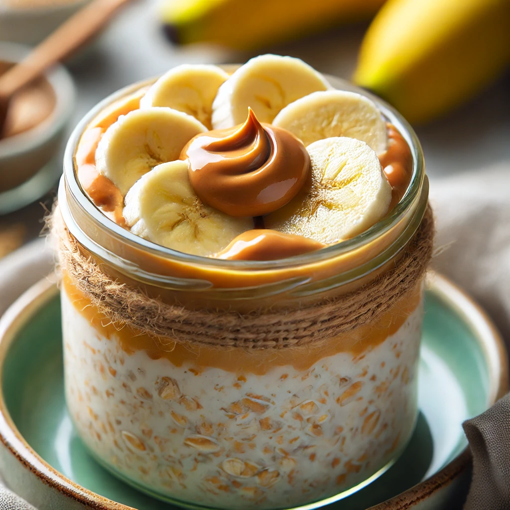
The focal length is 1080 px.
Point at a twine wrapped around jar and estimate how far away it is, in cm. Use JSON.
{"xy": [252, 322], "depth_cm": 24.6}
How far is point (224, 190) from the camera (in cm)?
25.3
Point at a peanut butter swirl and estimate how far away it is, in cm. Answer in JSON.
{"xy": [247, 167], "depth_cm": 25.5}
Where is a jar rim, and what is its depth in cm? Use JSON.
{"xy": [247, 266], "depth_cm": 23.7}
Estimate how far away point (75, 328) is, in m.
0.28
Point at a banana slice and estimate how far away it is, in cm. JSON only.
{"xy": [178, 213], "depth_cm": 25.4}
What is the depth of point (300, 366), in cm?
25.5
